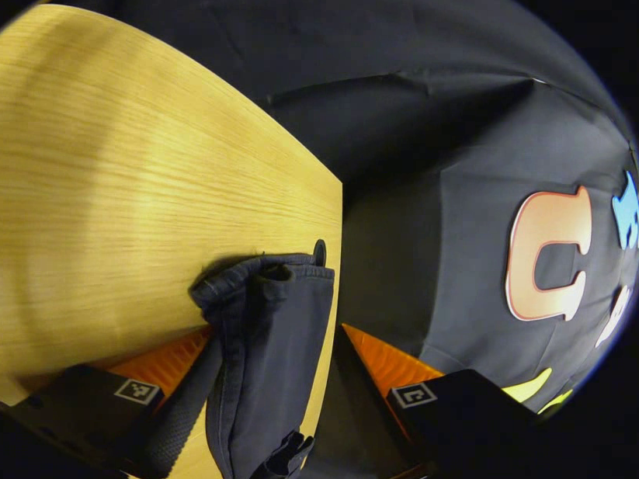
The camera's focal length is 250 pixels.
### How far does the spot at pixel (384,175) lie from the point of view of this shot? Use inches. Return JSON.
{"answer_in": 17.8}

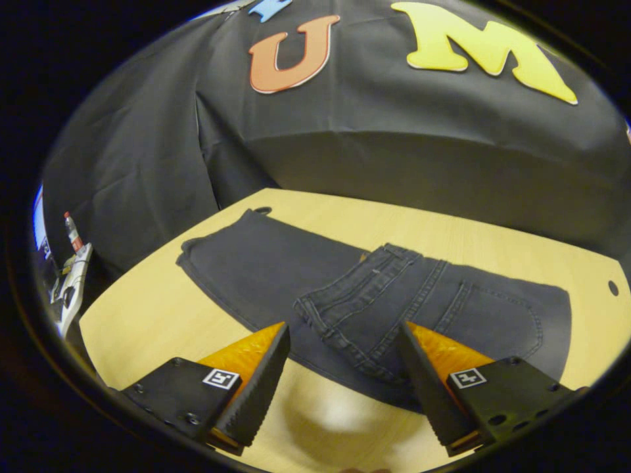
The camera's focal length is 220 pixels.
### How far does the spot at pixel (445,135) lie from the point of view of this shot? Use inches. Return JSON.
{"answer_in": 12.2}

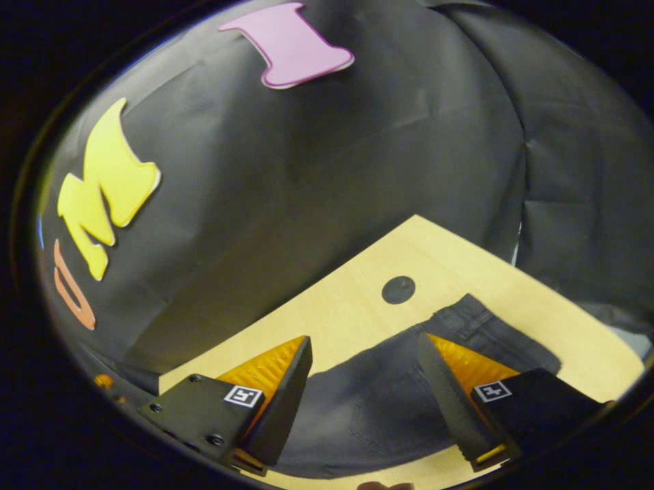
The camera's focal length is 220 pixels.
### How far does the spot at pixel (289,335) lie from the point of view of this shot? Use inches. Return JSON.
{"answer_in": 14.4}

